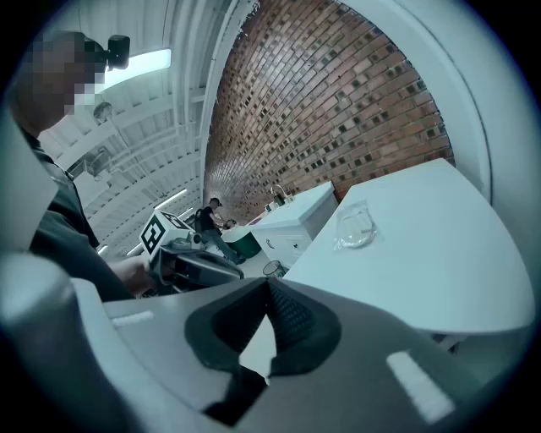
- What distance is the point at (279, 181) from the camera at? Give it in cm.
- approximately 140 cm
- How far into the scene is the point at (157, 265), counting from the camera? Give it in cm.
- approximately 15 cm
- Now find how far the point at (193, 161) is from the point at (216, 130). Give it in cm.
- approximately 168 cm
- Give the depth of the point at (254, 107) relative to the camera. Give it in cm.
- approximately 101 cm
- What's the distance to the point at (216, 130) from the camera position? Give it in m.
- approximately 1.67 m
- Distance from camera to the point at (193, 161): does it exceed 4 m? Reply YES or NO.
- NO
